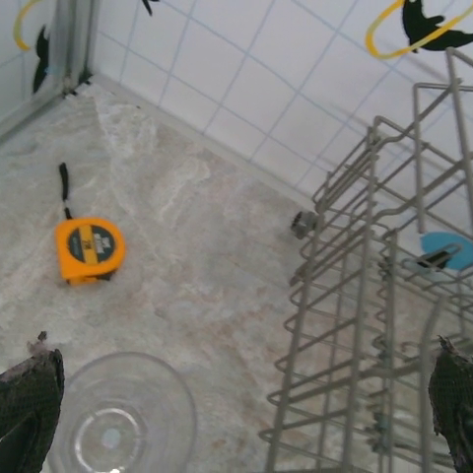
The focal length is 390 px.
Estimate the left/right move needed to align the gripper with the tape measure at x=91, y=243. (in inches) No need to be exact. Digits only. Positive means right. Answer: -5
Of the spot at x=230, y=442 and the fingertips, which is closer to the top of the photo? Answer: the fingertips
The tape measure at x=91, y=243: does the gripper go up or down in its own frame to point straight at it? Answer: down
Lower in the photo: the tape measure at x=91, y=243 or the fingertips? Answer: the fingertips
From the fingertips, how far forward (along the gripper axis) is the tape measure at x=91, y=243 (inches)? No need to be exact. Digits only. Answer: 9
